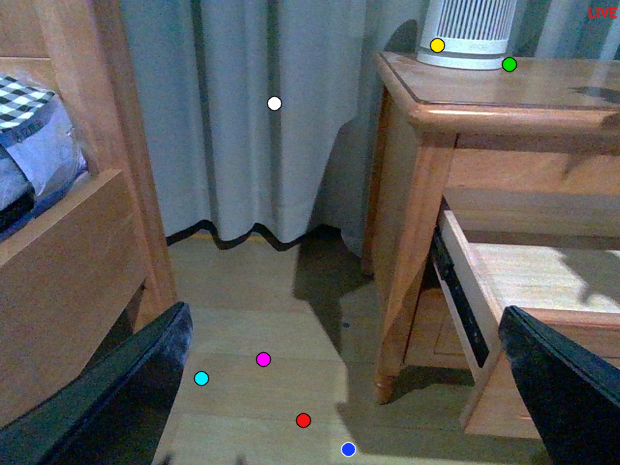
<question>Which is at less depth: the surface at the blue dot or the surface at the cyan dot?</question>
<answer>The surface at the blue dot</answer>
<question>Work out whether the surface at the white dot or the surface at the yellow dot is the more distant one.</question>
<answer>The surface at the white dot</answer>
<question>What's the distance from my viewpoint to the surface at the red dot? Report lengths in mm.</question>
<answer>598 millimeters</answer>
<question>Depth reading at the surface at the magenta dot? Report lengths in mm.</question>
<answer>695 millimeters</answer>
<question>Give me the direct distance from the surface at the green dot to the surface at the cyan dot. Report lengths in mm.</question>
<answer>728 millimeters</answer>
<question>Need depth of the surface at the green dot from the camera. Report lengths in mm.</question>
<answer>617 millimeters</answer>
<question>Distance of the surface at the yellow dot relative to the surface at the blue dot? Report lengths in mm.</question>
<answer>611 millimeters</answer>
